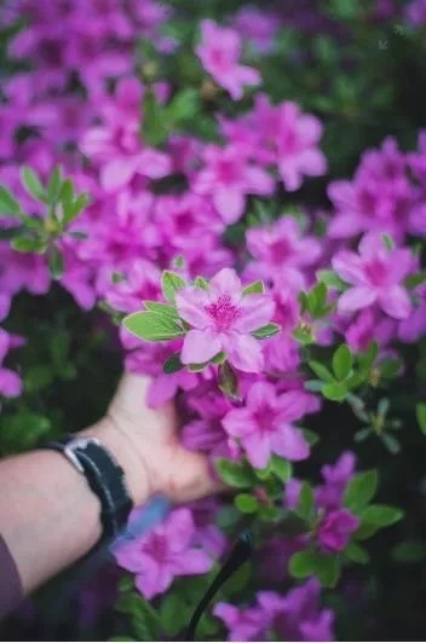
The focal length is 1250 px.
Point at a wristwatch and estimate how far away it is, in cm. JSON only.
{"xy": [99, 479], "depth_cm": 81.8}
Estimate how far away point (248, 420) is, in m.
0.77
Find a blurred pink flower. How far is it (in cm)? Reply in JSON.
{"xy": [163, 555], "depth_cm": 80.4}
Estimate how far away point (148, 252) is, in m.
0.86
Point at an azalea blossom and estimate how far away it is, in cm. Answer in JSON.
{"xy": [223, 322], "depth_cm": 67.8}
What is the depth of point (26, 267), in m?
0.87
